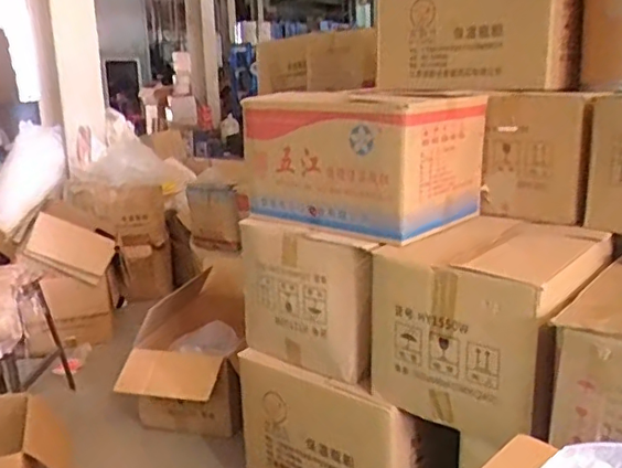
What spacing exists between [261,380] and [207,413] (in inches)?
22.83

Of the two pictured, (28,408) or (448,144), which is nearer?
(448,144)

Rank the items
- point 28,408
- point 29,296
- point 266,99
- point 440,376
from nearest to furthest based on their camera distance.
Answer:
point 440,376, point 266,99, point 28,408, point 29,296

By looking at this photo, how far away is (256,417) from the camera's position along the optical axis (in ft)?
6.476

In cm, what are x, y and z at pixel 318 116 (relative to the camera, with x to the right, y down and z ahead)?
(1.9, -30.3, 165.0)

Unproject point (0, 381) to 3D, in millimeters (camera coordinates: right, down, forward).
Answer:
(-1236, 586, 2542)

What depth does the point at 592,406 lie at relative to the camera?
4.370 feet

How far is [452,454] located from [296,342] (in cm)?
52.0

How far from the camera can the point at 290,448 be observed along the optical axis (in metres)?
1.894

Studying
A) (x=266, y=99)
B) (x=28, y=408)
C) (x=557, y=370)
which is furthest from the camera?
(x=28, y=408)

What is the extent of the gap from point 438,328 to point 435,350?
0.197 ft

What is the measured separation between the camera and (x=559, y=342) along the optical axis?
1.376m

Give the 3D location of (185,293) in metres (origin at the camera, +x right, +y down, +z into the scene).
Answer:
(-0.550, 0.259, 2.809)

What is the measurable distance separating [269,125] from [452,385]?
0.841m

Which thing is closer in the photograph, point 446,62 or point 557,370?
point 557,370

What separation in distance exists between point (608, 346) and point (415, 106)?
79.9 cm

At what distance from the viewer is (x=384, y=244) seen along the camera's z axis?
163.9 centimetres

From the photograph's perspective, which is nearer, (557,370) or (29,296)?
(557,370)

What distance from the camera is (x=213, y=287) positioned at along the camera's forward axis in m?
2.880

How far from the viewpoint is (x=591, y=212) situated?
197.2cm

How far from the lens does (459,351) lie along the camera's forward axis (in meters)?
1.526

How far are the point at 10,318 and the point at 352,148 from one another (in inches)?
53.57

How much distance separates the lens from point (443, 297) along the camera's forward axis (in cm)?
151.8
